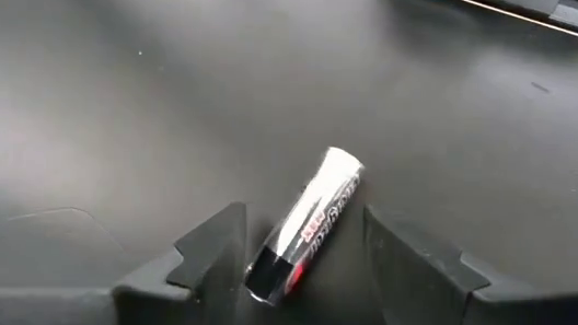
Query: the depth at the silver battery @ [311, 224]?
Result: Roughly 10.2 cm.
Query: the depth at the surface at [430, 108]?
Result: Roughly 11.2 cm.
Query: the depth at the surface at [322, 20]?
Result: Roughly 12.7 cm.
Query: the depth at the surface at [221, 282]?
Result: Roughly 7.4 cm.
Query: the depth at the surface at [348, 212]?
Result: Roughly 10.8 cm.
